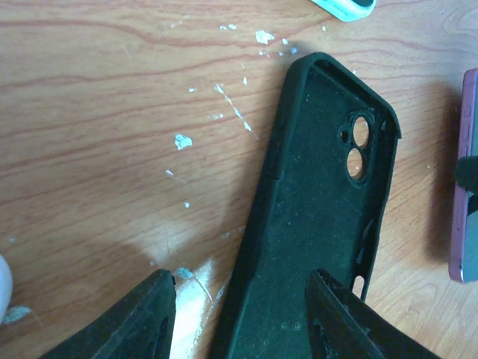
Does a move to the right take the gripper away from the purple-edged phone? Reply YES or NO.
NO.
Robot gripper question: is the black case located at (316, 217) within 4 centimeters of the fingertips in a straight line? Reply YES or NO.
NO.
